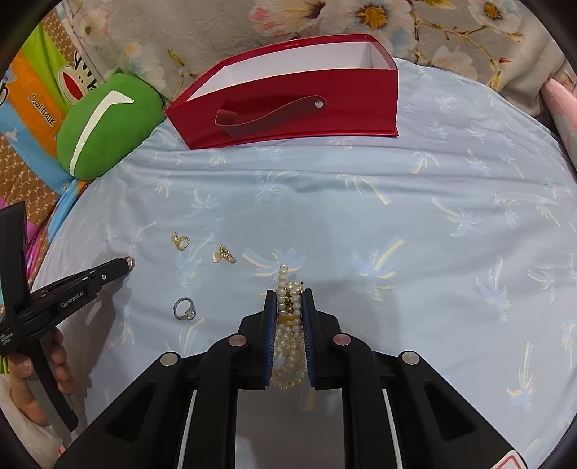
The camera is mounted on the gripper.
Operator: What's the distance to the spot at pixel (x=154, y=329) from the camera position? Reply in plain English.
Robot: It's 0.156 meters away.
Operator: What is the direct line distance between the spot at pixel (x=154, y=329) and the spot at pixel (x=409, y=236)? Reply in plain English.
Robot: 0.227 meters or so.
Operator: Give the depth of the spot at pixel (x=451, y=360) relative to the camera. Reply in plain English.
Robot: The camera is 0.101 meters from the spot at pixel (x=451, y=360).
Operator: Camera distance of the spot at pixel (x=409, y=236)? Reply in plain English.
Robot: Depth: 0.161 meters.
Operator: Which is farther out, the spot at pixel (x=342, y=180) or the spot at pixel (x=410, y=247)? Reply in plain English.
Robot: The spot at pixel (x=342, y=180) is farther.
